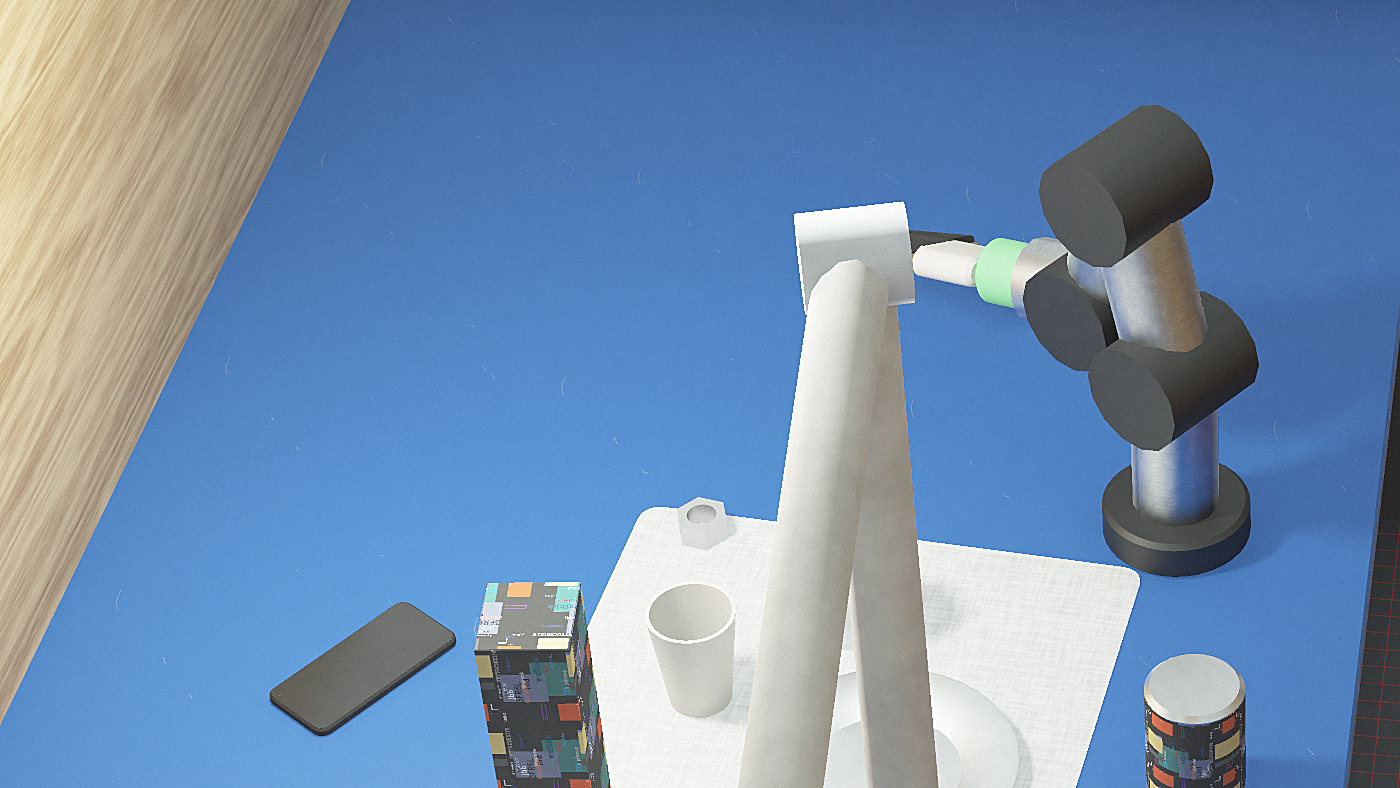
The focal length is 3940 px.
### depth of the cup at (694, 645)
Round it.
3.0 m.

### Is the can at (1195, 724) further away from the camera than the spot at pixel (530, 233)?
No.

### What's the camera's distance to the phone at (362, 668)? Round it.
3.1 m.

### Which is farther away in this picture, the spot at pixel (1154, 757) or the spot at pixel (751, 6)?
The spot at pixel (751, 6).

### What is the distance between the camera and the spot at pixel (958, 751)? Round it.
3.0 m.

